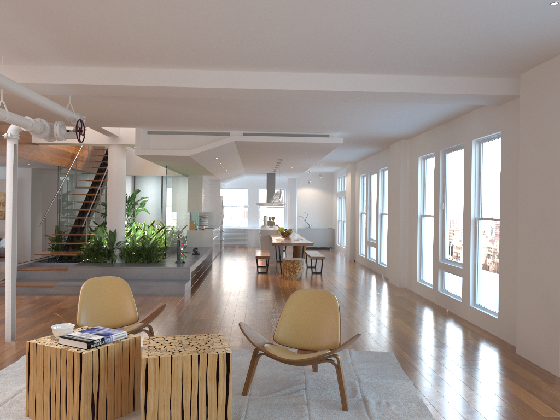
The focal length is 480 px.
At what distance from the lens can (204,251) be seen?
11.6 meters

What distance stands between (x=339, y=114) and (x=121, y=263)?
4.94 meters

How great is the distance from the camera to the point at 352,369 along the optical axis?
4.27 m

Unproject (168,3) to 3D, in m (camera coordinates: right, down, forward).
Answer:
(-0.75, -1.39, 3.27)

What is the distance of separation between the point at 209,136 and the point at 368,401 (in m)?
5.58

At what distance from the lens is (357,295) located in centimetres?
801

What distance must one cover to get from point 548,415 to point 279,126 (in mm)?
5366

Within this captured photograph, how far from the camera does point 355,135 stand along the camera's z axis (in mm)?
8404

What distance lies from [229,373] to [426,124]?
544 cm

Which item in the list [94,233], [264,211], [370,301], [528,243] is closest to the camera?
[528,243]

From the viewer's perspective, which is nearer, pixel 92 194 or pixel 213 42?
pixel 213 42

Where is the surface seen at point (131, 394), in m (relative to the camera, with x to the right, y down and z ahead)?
(-1.02, 1.27, 3.34)

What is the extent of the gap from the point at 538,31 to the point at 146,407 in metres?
3.84

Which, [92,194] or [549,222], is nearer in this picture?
[549,222]

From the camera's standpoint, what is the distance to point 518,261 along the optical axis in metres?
4.85

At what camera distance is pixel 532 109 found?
4.64m

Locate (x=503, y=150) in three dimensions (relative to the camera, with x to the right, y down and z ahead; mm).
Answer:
(2500, -664, 5427)

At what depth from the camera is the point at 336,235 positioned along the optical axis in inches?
656

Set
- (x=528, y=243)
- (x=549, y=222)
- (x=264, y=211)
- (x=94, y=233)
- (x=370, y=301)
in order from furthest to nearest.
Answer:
(x=264, y=211)
(x=94, y=233)
(x=370, y=301)
(x=528, y=243)
(x=549, y=222)

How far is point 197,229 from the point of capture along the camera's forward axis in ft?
42.9

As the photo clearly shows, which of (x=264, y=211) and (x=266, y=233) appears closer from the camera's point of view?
(x=266, y=233)

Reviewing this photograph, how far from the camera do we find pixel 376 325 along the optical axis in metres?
5.99

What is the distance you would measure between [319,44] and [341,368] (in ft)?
8.47
